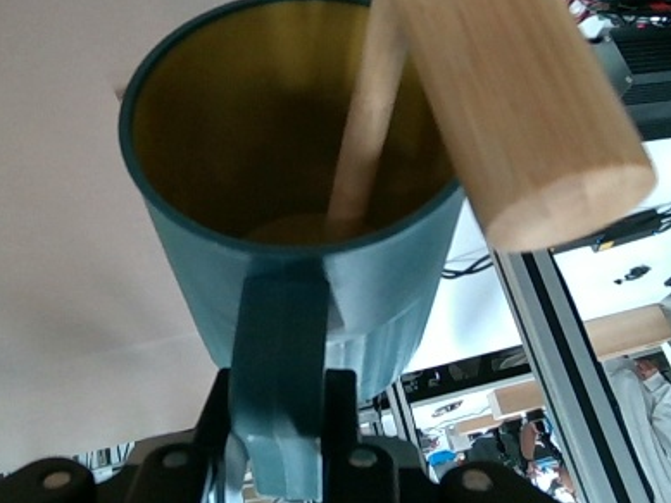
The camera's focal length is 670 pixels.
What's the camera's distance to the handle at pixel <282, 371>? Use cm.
Close to 12.4 cm.

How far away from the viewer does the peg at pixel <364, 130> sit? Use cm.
The depth is 14.1 cm.

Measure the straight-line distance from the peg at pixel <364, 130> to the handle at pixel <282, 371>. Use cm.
5.2 cm or so.

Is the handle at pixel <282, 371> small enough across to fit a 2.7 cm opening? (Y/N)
Y

